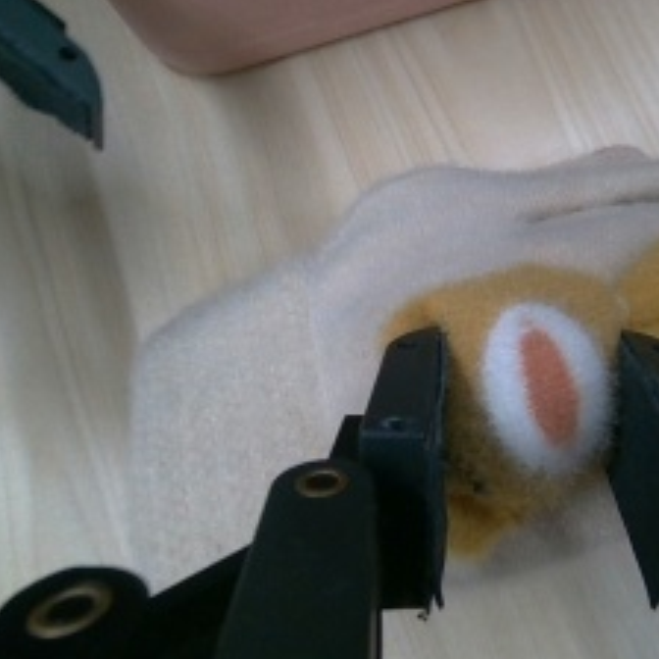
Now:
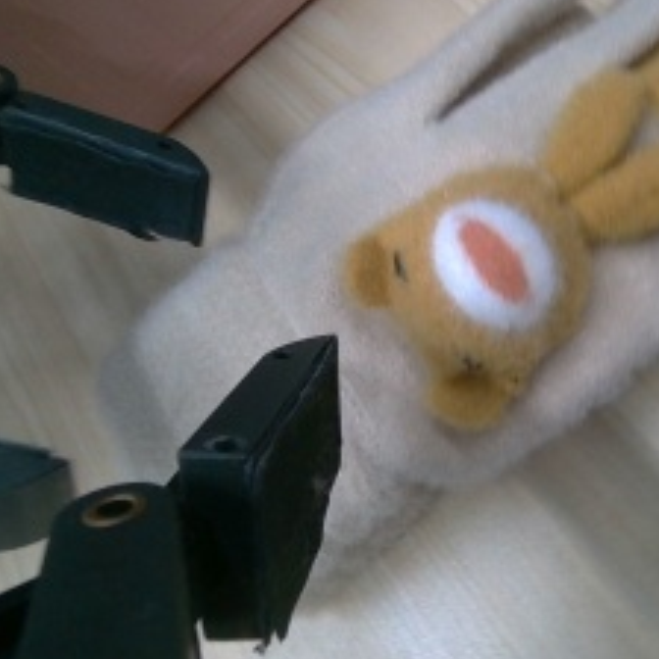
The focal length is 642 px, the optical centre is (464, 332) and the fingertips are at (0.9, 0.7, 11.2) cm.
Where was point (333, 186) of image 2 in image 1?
[404, 239]
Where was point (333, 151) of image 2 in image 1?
[416, 203]
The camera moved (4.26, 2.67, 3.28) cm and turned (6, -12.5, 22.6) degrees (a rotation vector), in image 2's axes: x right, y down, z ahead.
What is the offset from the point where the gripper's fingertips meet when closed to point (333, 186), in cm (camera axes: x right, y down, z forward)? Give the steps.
Same point in image 1: (404, 239)
Lens distortion: small
Without the rotation = (404, 239) rotated by (-6, 12.5, -22.6) degrees = (523, 308)
Parallax in x = 523 - 333 = 190 px
Pixels from centre = 523 - 464 = 59 px
Depth = (focal length * move right - pixels from centre * move ahead) / parallax = (642 * 4.26 - 59 * 3.28) / 190 = (2734.92 - 193.52) / 190 = 2541.4 / 190 = 13.4 cm
Right of the camera = (x - centre x) * depth / focal length = (333 - 464) * 13.4 / 642 = -2.7 cm
Down from the camera = (y - centre y) * depth / focal length = (186 - 332) * 13.4 / 642 = -3.0 cm
From the fingertips = (right, down, depth) - fingertips = (-2.7, -3.0, 13.4) - (0.9, 0.7, 11.2) = (-3.6, -3.7, 2.2) cm
Between the fingers? no
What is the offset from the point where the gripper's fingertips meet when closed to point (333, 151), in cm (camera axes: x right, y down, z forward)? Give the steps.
Same point in image 1: (416, 203)
Lens distortion: small
Without the rotation = (416, 203) rotated by (-6, 12.5, -22.6) degrees = (520, 271)
Parallax in x = 520 - 333 = 187 px
Pixels from centre = 520 - 464 = 56 px
Depth = (focal length * move right - pixels from centre * move ahead) / parallax = (642 * 4.26 - 56 * 3.28) / 187 = (2734.92 - 183.68) / 187 = 2551.24 / 187 = 13.6 cm
Right of the camera = (x - centre x) * depth / focal length = (333 - 464) * 13.6 / 642 = -2.8 cm
Down from the camera = (y - centre y) * depth / focal length = (151 - 332) * 13.6 / 642 = -3.8 cm
From the fingertips = (right, down, depth) - fingertips = (-2.8, -3.8, 13.6) - (0.9, 0.7, 11.2) = (-3.7, -4.5, 2.4) cm
Between the fingers? no
